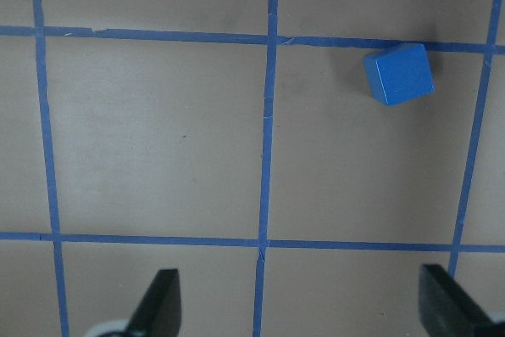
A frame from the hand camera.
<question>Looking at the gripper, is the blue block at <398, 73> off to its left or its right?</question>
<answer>right</answer>
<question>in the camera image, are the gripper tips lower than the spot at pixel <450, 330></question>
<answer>no</answer>
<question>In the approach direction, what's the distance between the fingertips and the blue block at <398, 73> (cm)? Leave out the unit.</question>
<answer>23.2</answer>
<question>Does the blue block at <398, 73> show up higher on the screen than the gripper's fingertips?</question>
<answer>yes</answer>
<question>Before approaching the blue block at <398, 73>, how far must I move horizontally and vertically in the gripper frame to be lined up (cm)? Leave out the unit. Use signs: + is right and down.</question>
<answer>[11.5, -9.6]</answer>
